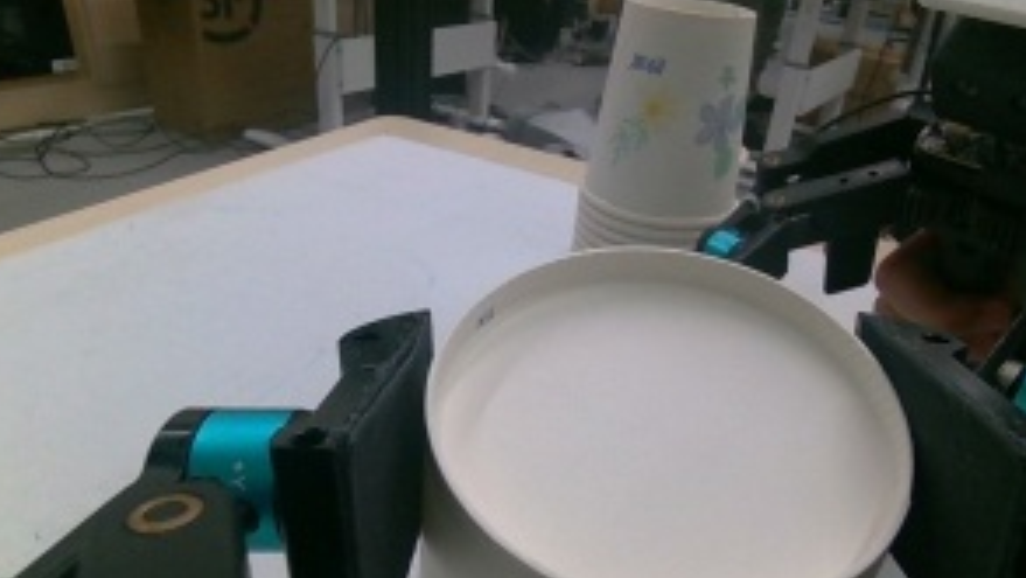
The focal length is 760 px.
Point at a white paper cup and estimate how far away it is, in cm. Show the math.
Position in the image: (670, 495)
Edge pixels: (427, 506), (892, 538)
Size in the image = √((892 − 427)² + (538 − 506)²) = 466 px
True size ≈ 4.7 cm
Depth = focal length × true size ÷ size in the image = 760 × 4.7 ÷ 466 = 7.7 cm
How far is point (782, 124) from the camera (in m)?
2.650
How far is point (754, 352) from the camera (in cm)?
9.2
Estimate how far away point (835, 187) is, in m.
0.245
